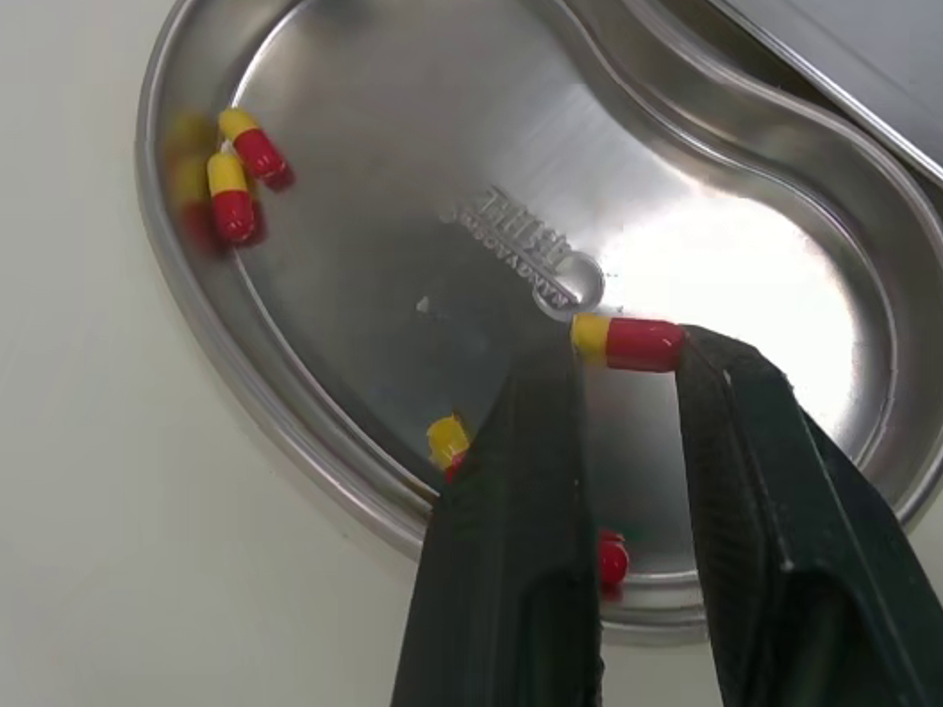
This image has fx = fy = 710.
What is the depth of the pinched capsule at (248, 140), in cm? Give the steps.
True size: about 2.0 cm
Endpoints: (226, 111), (281, 185)
Size in the image = sqrt((281 - 226)^2 + (185 - 111)^2) = 92 px
Depth = focal length * true size / size in the image = 710 * 2.0 / 92 = 15.4 cm
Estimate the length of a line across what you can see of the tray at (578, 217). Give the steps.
True size: about 11.2 cm
Endpoints: (354, 511), (708, 47)
Size in the image = sqrt((708 - 354)^2 + (511 - 47)^2) = 584 px
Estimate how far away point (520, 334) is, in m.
0.148
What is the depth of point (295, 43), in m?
0.163
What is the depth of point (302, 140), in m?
0.161
